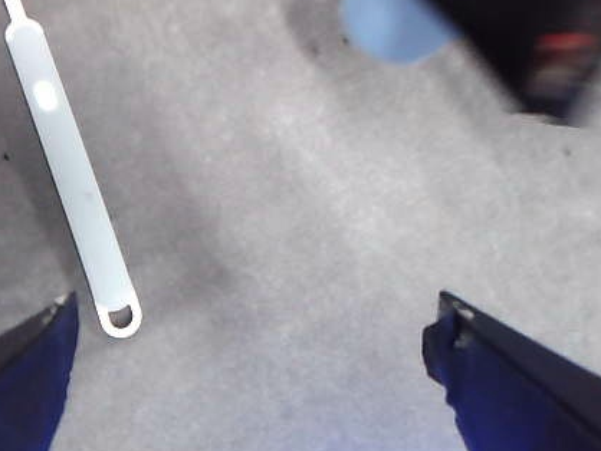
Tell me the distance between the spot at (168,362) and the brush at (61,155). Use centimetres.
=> Roughly 11.6 centimetres
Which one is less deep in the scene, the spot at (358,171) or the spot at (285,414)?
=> The spot at (285,414)
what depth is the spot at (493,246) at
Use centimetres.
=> Roughly 40.2 centimetres
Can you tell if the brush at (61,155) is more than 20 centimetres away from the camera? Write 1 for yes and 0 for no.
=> 1
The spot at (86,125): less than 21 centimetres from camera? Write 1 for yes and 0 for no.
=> 0
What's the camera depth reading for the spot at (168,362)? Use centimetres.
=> Roughly 31.2 centimetres
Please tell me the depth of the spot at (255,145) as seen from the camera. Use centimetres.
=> Roughly 36.6 centimetres
